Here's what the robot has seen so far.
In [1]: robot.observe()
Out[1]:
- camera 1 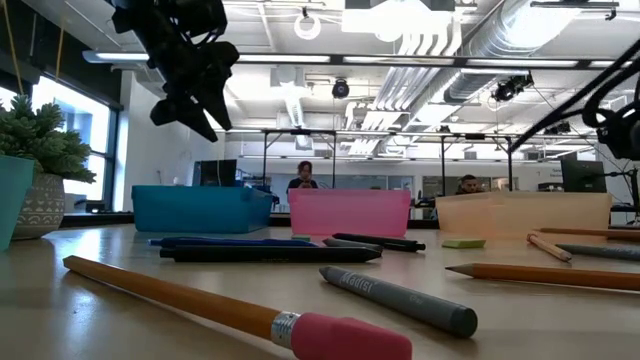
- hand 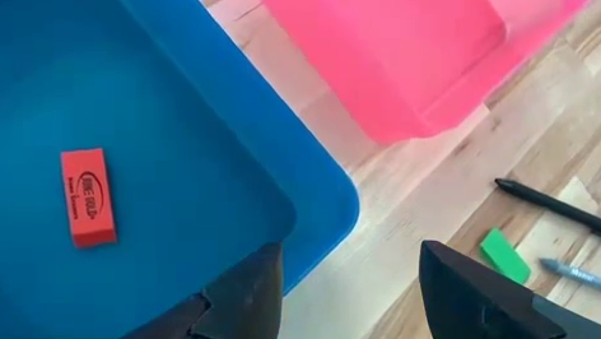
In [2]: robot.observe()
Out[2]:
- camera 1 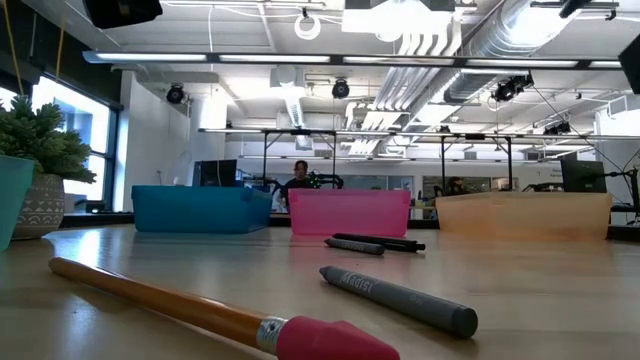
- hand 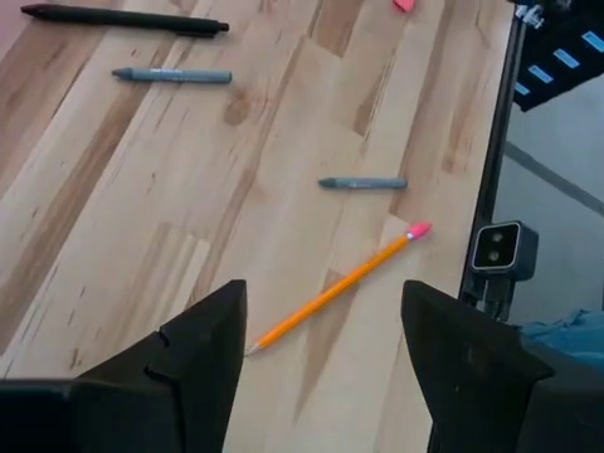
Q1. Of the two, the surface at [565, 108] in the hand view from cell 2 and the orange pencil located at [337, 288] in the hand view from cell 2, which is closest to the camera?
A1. orange pencil located at [337, 288] in the hand view from cell 2

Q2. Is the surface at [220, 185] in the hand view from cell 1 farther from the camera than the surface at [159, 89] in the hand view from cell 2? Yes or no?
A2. no

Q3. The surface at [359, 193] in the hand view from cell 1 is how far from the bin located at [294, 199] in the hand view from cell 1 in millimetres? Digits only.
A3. 47

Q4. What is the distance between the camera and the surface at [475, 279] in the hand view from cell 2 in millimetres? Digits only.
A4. 382

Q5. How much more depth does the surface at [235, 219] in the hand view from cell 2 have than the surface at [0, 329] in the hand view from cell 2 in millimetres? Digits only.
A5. 71

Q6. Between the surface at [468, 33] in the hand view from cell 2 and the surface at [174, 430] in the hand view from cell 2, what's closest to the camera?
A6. surface at [174, 430] in the hand view from cell 2

